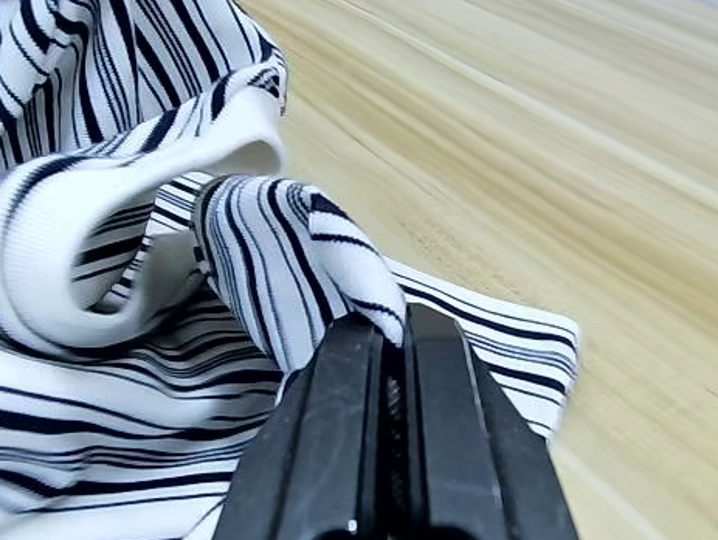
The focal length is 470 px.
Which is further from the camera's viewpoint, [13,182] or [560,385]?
[560,385]

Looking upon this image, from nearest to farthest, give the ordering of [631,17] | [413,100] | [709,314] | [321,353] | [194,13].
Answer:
[321,353] < [194,13] < [709,314] < [413,100] < [631,17]

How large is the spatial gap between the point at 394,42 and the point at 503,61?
3.48 inches

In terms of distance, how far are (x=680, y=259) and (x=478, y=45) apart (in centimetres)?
26.9

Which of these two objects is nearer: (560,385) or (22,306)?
(22,306)

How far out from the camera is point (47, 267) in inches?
3.70

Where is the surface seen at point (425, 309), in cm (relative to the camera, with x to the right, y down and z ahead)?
(1.2, 0.7, 8.2)

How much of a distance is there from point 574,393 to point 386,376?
3.99 inches

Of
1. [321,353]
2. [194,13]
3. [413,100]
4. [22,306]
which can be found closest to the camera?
[321,353]

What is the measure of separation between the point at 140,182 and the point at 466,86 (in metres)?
0.284

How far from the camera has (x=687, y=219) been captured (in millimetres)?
232

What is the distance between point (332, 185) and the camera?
22.7 cm

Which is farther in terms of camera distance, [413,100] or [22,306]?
[413,100]

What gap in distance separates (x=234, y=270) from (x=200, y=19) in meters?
0.077

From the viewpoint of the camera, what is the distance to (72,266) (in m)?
0.096

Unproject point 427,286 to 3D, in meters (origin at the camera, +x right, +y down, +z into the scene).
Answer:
(0.026, 0.006, 0.179)

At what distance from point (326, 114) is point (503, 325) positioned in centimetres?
17.3

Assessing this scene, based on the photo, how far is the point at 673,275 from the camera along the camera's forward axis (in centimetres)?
19.8

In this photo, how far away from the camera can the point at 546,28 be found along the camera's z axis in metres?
0.454

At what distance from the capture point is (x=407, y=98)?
307 mm

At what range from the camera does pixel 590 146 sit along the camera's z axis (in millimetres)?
281

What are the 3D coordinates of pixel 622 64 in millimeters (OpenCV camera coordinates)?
(232, -181, 403)

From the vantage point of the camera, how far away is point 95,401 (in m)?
0.109
